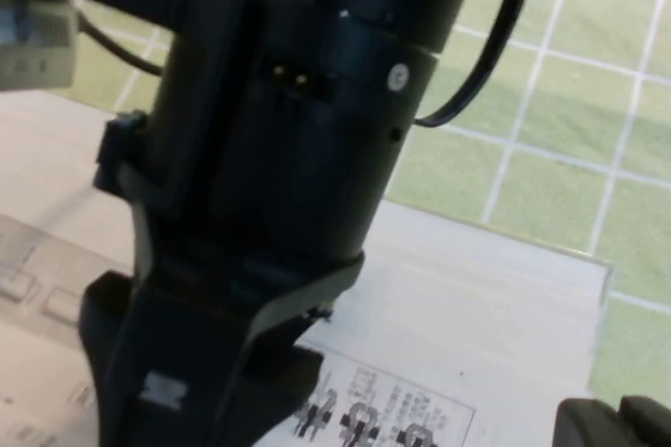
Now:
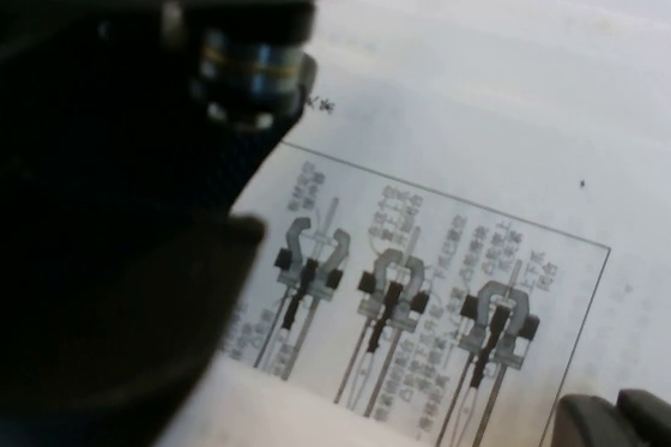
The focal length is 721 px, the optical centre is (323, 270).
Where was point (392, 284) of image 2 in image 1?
[359, 422]
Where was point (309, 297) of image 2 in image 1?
[312, 427]
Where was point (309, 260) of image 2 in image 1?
[313, 405]
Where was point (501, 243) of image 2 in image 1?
[419, 403]
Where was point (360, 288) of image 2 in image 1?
[341, 423]
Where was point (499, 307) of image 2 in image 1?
[417, 438]
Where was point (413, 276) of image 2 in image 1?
[371, 418]
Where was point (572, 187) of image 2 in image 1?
[455, 375]
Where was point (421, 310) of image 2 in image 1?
[374, 438]
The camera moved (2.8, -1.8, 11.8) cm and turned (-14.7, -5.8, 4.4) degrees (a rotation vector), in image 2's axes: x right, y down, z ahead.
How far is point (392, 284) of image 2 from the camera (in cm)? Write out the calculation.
Same point in image 1: (359, 422)
Lens distortion: small
With the camera's turn undone = (359, 422) rotated by (14.7, 5.8, -4.4) degrees = (436, 229)
Parallax in y = 229 - 284 = -55 px
Pixels from centre = 229 - 270 = -41 px
Depth = (focal length × move down - pixels from centre × move ahead) / parallax = (721 × (-1.8) - (-41) × 11.8) / (-55) = (-1297.8 - (-483.8)) / (-55) = -814 / (-55) = 14.8 cm
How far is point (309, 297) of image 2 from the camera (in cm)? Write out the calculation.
Same point in image 1: (312, 427)
Lens distortion: small
With the camera's turn undone = (312, 427) rotated by (14.7, 5.8, -4.4) degrees = (390, 237)
Parallax in x = 390 - 309 = 81 px
Pixels from centre = 390 - 323 = 67 px
Depth = (focal length × move right - pixels from centre × move ahead) / parallax = (721 × 2.8 - 67 × 11.8) / 81 = (2018.8 - 790.6) / 81 = 1228.2 / 81 = 15.2 cm
